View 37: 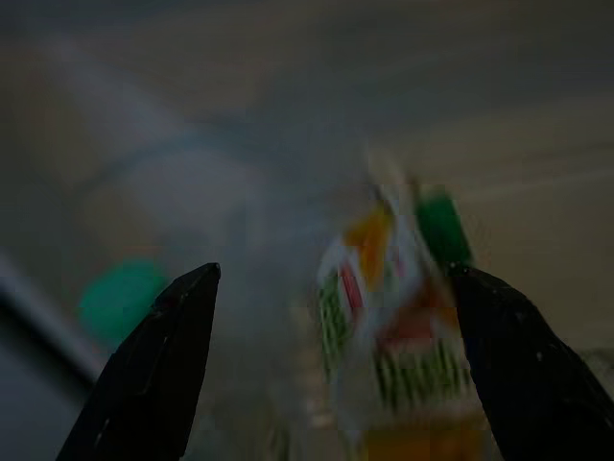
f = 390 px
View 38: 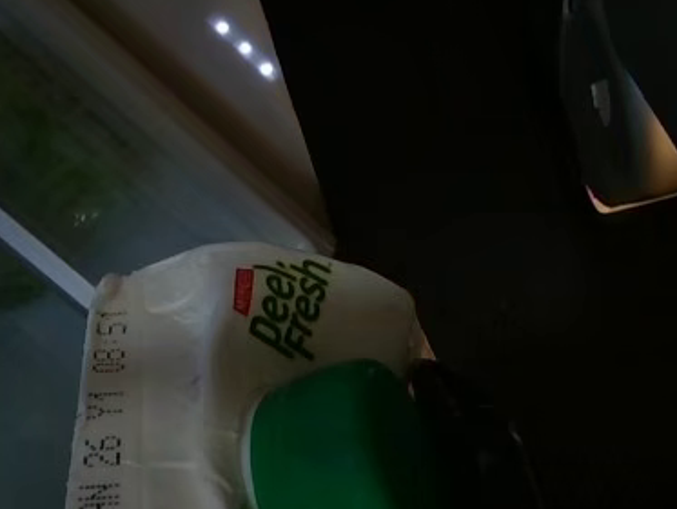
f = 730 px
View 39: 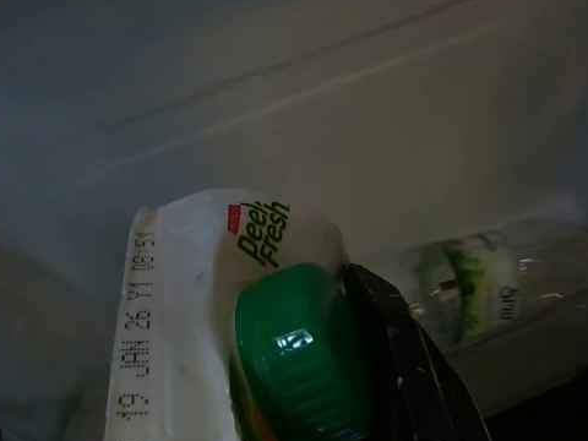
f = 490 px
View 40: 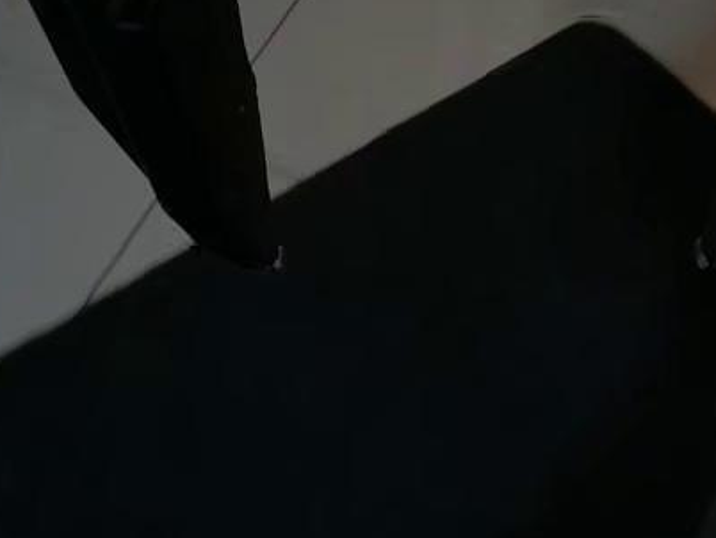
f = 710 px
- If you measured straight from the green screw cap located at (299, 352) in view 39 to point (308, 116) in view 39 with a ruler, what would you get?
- 0.213 metres
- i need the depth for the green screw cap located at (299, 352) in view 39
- 0.067 metres
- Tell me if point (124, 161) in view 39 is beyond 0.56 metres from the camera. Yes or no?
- No
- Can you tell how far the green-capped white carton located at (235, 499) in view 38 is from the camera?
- 0.069 metres
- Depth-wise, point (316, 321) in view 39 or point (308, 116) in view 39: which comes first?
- Point (316, 321) in view 39
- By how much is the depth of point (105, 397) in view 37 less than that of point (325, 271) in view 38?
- 0.022 metres
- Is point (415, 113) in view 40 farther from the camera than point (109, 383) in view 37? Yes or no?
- Yes
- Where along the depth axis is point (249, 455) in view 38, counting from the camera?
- 0.071 metres
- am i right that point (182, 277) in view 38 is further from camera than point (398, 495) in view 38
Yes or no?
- Yes
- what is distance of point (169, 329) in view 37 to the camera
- 0.075 metres
